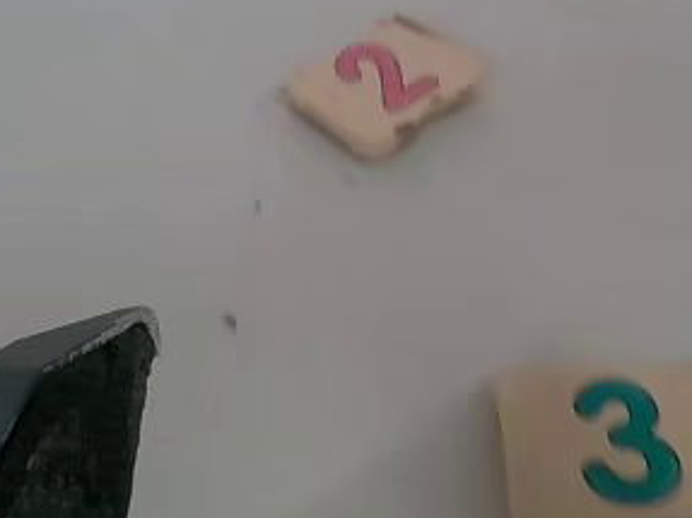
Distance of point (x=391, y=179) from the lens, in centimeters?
17.7
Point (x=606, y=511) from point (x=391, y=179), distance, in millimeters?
74
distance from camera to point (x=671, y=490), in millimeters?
131
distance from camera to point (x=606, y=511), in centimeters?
12.9
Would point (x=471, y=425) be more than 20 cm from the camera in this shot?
no
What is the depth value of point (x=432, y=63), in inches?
7.7
